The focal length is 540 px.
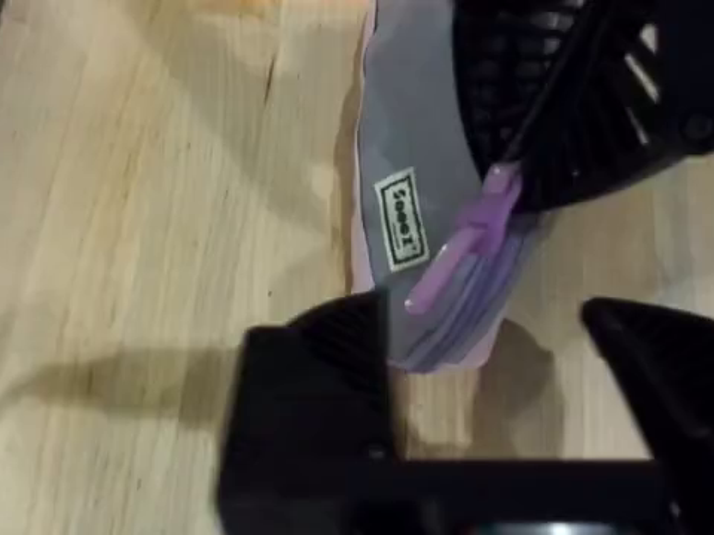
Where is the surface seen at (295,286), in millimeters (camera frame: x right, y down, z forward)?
(-30, 9, 267)

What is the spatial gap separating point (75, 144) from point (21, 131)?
25 millimetres

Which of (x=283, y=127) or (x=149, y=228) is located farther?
(x=283, y=127)

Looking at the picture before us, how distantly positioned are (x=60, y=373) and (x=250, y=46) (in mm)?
191

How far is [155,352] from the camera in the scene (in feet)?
0.816

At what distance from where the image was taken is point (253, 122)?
286 mm

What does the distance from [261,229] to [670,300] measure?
227 mm

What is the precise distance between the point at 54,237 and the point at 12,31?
4.41 inches

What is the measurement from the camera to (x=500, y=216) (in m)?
0.162

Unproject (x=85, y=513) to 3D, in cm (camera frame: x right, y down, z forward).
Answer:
(-11.4, 10.3, 22.8)

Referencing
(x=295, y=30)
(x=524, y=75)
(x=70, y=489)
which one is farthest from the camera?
(x=295, y=30)

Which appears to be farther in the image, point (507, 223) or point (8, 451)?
point (8, 451)

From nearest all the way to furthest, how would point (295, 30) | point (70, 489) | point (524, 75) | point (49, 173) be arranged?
point (524, 75), point (70, 489), point (49, 173), point (295, 30)

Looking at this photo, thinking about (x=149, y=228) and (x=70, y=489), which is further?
(x=149, y=228)

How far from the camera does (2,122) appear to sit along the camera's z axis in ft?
0.869

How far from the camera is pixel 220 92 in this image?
11.30 inches

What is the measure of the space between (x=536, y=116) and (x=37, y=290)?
0.733ft

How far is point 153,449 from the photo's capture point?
238 mm

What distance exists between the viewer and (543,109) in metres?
0.150

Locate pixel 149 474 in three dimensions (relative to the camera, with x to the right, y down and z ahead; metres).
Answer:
(-0.090, 0.090, 0.235)

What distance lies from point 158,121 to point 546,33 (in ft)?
0.657

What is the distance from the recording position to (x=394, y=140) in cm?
22.7

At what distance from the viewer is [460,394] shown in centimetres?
26.7
